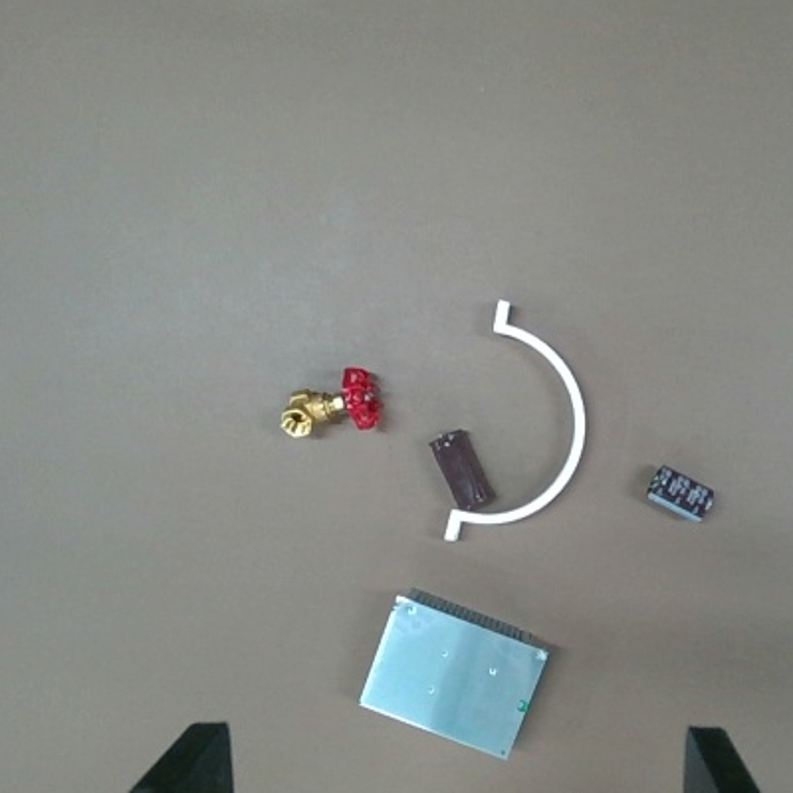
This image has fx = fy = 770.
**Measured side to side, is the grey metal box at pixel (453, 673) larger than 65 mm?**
Yes

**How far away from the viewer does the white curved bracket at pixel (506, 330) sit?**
61.3 cm

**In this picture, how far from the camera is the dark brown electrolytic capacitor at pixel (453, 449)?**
63.0 cm

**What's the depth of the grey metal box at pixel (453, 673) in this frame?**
62.3 cm

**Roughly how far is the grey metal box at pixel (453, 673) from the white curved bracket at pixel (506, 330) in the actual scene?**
27.9 cm

